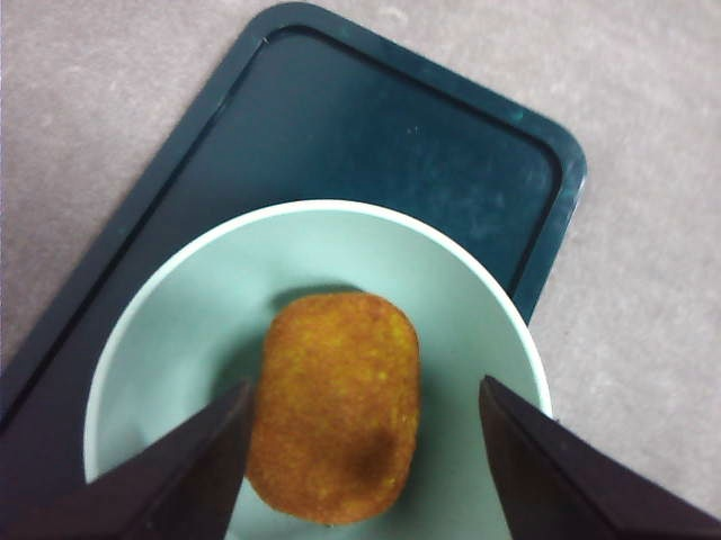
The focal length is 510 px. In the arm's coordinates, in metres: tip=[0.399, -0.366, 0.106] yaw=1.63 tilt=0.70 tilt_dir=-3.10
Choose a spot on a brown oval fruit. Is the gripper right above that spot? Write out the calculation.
Brown oval fruit: pixel (335, 420)
Spot straight below the gripper: (371, 402)
Error right in the image ≈ -0.010 m
Error up in the image ≈ -0.004 m
Image right, in the arm's axes = (cos(yaw), sin(yaw)) = (cos(1.63), sin(1.63)) = (-0.059, 0.998)
Image up, in the arm's axes = (-sin(yaw), cos(yaw)) = (-0.998, -0.059)
Move = error right × image right + error up × image up = -0.010 × (-0.059, 0.998) + (-0.004) × (-0.998, -0.059) = (0.005, -0.010) m
New position = tip + move = (0.399, -0.366) + (0.005, -0.010) = (0.404, -0.376) m
Length of the move = √(0.005² + (-0.010)²) = 0.011 m
Lined up (within 0.02 m)? 0.011 < 0.02, so yes
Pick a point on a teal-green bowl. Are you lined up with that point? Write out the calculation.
Teal-green bowl: pixel (170, 350)
Spot straight below the gripper: (371, 402)
Error right in the image ≈ -0.061 m
Error up in the image ≈ 0.017 m
Image right, in the arm's axes = (cos(yaw), sin(yaw)) = (cos(1.63), sin(1.63)) = (-0.059, 0.998)
Image up, in the arm's axes = (-sin(yaw), cos(yaw)) = (-0.998, -0.059)
Move = error right × image right + error up × image up = -0.061 × (-0.059, 0.998) + 0.017 × (-0.998, -0.059) = (-0.013, -0.062) m
New position = tip + move = (0.399, -0.366) + (-0.013, -0.062) = (0.386, -0.428) m
Length of the move = √((-0.013)² + (-0.062)²) = 0.063 m
Lined up (within 0.02 m)? 0.063 ≥ 0.02, so no
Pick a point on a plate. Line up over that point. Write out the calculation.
Plate: pixel (451, 326)
Spot straight below the gripper: (371, 402)
Error right in the image ≈ 0.026 m
Error up in the image ≈ 0.024 m
Image right, in the arm's axes = (cos(yaw), sin(yaw)) = (cos(1.63), sin(1.63)) = (-0.059, 0.998)
Image up, in the arm's axes = (-sin(yaw), cos(yaw)) = (-0.998, -0.059)
Move = error right × image right + error up × image up = 0.026 × (-0.059, 0.998) + 0.024 × (-0.998, -0.059) = (-0.025, 0.025) m
New position = tip + move = (0.399, -0.366) + (-0.025, 0.025) = (0.374, -0.341) m
Length of the move = √((-0.025)² + 0.025²) = 0.035 m
Lined up to begin with (within 0.02 m)? 0.035 ≥ 0.02, so no
